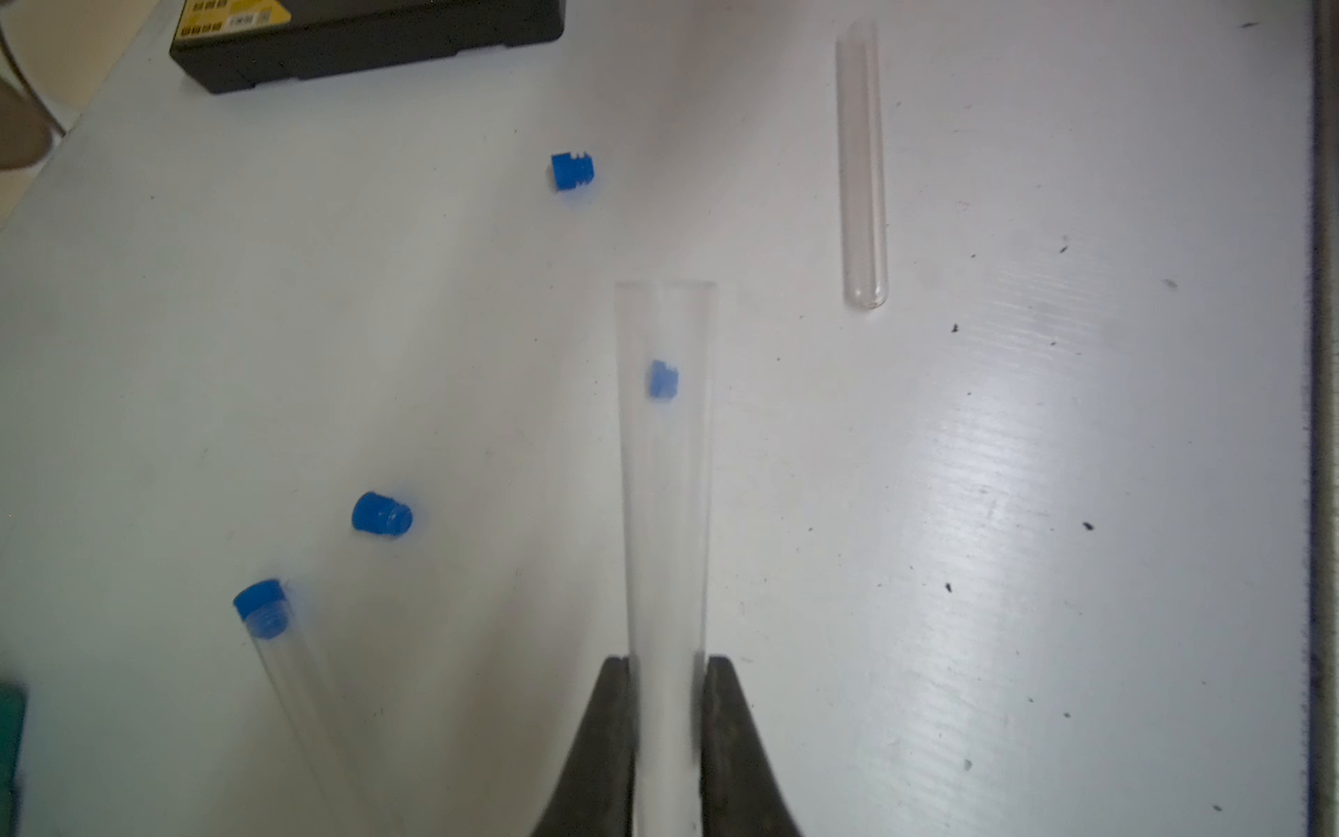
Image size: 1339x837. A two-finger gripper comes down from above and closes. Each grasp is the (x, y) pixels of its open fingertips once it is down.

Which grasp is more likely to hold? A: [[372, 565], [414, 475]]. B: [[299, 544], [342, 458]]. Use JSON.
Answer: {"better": "A", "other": "misses"}

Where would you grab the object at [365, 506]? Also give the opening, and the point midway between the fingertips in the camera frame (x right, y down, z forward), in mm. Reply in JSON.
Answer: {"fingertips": [[375, 560], [404, 474]], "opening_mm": 37, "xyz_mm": [-126, 42, 211]}

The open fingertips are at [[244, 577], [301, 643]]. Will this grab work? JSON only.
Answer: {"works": true}

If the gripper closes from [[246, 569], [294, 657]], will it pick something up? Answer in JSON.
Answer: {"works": true}

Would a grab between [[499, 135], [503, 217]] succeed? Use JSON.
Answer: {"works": false, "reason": "misses"}

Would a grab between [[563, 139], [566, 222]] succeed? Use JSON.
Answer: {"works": true}

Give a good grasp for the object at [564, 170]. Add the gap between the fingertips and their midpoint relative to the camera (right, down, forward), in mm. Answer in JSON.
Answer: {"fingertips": [[573, 206], [577, 151]], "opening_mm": 34, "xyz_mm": [-50, -119, 248]}

